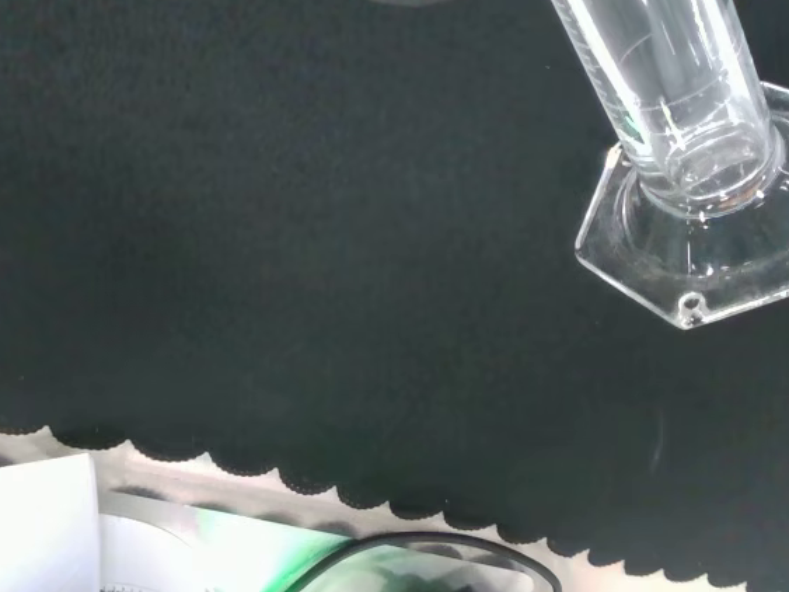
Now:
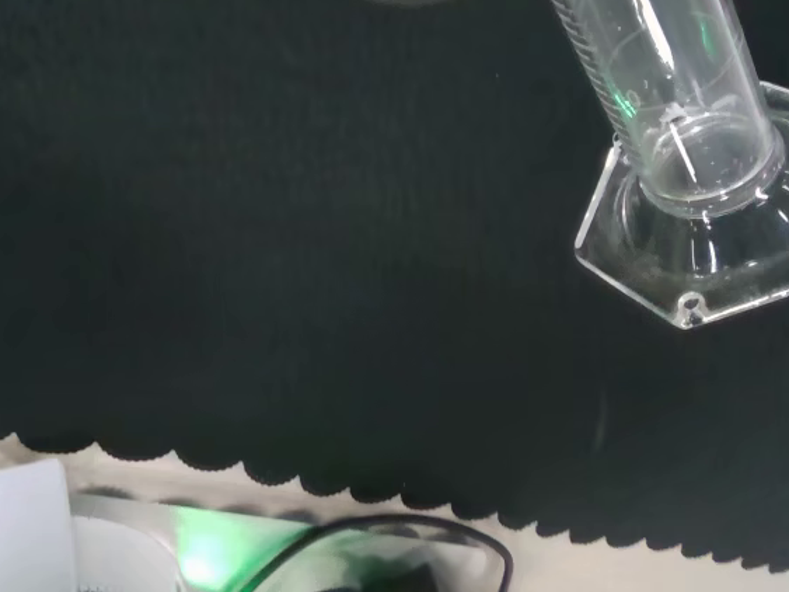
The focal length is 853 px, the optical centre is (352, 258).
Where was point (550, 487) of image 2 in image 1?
[602, 513]
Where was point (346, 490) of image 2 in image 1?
[385, 504]
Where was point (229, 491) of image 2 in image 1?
[262, 498]
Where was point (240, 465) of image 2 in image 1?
[275, 471]
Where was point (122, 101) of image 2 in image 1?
[158, 87]
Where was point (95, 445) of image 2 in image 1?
[128, 443]
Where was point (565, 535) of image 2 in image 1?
[619, 565]
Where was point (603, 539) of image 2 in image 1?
[660, 571]
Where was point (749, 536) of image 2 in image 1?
out of view
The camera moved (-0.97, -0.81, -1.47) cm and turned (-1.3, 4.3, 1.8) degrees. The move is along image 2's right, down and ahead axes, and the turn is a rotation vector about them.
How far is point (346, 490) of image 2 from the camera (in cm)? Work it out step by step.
Match in image 1: (385, 504)
Lens distortion: small
With the camera's turn undone = (385, 504) rotated by (1.3, -4.3, -1.8) degrees = (328, 483)
Parallax in x = 328 - 346 = -18 px
Pixels from centre = 328 - 352 = -24 px
Depth = (focal length * move right - pixels from centre * move ahead) / parallax = (853 * (-0.97) - (-24) * (-1.47)) / (-18) = (-827.41 - 35.28) / (-18) = -862.69 / (-18) = 47.9 cm
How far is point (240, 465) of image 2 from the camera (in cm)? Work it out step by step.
Match in image 1: (275, 471)
Lens distortion: small
With the camera's turn undone = (275, 471) rotated by (1.3, -4.3, -1.8) degrees = (217, 456)
Parallax in x = 217 - 240 = -23 px
Pixels from centre = 217 - 352 = -135 px
Depth = (focal length * move right - pixels from centre * move ahead) / parallax = (853 * (-0.97) - (-135) * (-1.47)) / (-23) = (-827.41 - 198.45) / (-23) = -1025.86 / (-23) = 44.6 cm
